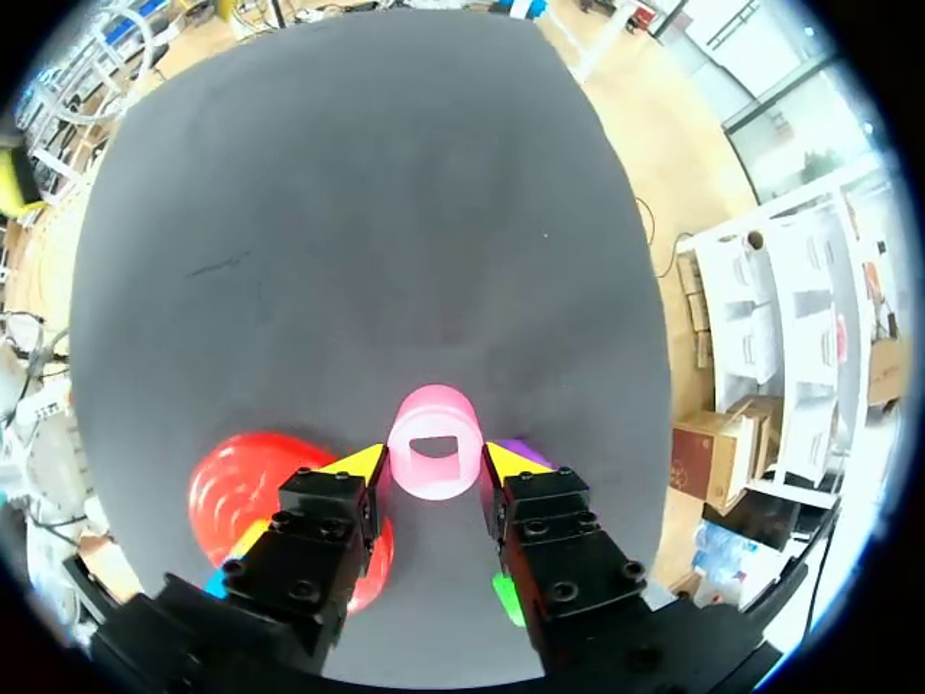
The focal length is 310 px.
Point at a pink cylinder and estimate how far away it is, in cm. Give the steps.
Location: (435, 411)
Opposite edges: (388, 442), (482, 442)
Apparent size = 482 - 388 = 94 px
Real size ~ 3.6 cm
Distance = focal length * real size / apparent size = 310 * 3.6 / 94 = 11.9 cm
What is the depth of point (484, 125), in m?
0.211
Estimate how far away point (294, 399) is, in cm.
18.9
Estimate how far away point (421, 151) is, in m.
0.205
